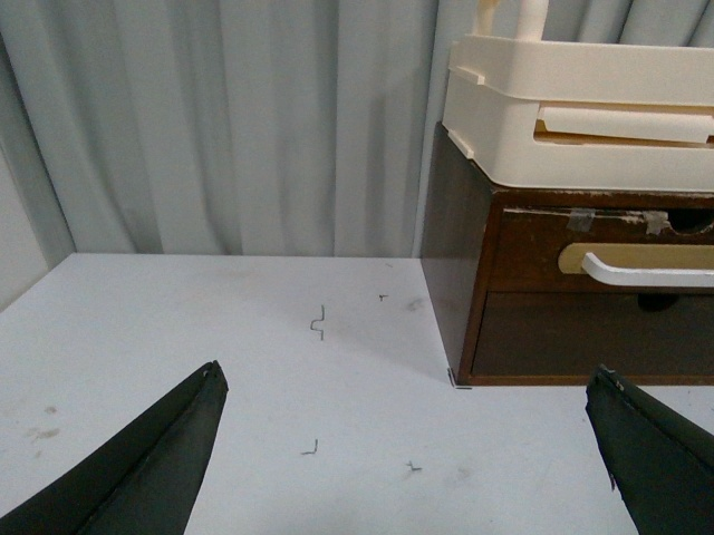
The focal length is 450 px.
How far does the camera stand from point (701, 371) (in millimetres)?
460

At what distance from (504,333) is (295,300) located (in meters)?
0.289

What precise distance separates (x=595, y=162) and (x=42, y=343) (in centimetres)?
60.9

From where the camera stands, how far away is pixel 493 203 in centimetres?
36.0

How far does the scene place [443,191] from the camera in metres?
0.534

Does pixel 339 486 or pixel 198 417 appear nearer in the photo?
pixel 198 417

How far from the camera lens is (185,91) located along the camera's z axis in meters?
0.561

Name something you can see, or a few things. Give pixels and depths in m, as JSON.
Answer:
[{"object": "pale curtain", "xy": [224, 124], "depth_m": 0.588}, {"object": "drawer", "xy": [536, 239], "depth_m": 0.374}]

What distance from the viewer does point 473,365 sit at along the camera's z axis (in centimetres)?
45.0

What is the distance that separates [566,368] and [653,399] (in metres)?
0.404

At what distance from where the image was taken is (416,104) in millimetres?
575

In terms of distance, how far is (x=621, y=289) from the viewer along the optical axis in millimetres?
402

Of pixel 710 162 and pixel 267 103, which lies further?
pixel 267 103

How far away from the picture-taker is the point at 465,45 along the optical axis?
17.99 inches

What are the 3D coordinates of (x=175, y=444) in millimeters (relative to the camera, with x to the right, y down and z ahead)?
(-33, 31, 80)

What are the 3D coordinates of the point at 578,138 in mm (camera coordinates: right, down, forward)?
(177, -108, 353)

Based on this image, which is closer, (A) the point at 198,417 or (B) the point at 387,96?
(A) the point at 198,417

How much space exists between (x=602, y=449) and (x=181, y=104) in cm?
60.2
